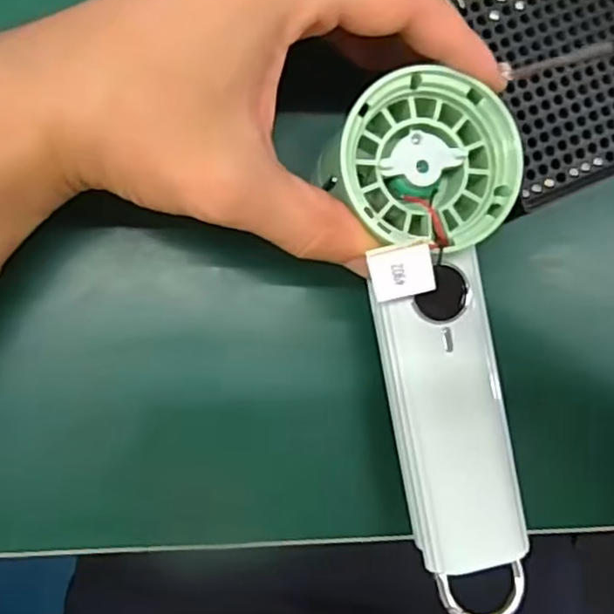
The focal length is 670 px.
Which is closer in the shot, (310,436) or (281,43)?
(281,43)

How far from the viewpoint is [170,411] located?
0.262 metres

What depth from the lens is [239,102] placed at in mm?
195

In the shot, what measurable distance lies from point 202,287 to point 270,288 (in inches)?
1.12

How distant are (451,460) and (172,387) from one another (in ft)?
0.358

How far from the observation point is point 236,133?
194 mm

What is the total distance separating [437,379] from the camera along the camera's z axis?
0.236 metres

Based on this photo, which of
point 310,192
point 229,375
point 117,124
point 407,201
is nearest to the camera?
point 117,124

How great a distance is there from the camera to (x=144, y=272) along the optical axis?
0.856 feet

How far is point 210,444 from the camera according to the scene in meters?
0.268

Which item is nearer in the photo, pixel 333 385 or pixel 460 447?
pixel 460 447

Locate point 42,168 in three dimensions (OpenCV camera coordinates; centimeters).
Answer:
(-7.7, -4.0, 19.3)

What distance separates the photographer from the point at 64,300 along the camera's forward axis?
26.1 centimetres

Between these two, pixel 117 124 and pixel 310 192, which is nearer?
pixel 117 124

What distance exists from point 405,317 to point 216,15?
0.382ft

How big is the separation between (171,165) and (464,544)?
16.6 cm

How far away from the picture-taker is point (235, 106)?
0.633 ft

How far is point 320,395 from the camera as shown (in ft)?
0.932

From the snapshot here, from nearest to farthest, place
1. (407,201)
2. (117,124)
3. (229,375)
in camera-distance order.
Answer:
(117,124)
(407,201)
(229,375)

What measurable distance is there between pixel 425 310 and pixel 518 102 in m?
0.106

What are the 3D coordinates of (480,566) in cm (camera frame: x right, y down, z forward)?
(6.3, 9.4, 24.3)

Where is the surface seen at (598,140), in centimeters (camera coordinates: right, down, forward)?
(12.2, -6.9, 28.5)

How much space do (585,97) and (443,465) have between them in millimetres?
166
